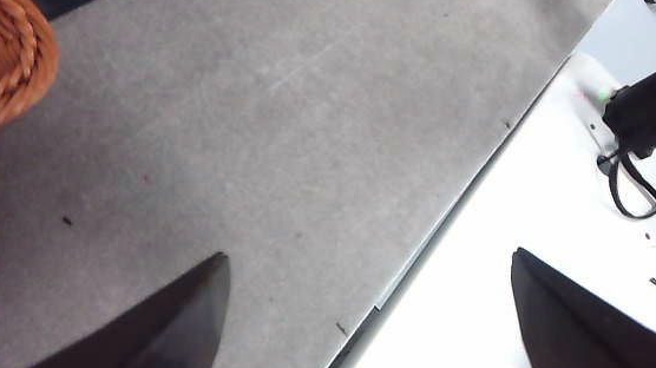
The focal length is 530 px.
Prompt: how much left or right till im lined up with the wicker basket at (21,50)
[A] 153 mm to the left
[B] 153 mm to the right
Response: [A] 153 mm to the left

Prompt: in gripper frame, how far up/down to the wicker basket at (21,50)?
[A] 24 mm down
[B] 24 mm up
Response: [B] 24 mm up

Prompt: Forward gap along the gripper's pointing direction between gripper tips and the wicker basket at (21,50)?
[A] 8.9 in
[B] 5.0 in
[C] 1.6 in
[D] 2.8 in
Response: [B] 5.0 in

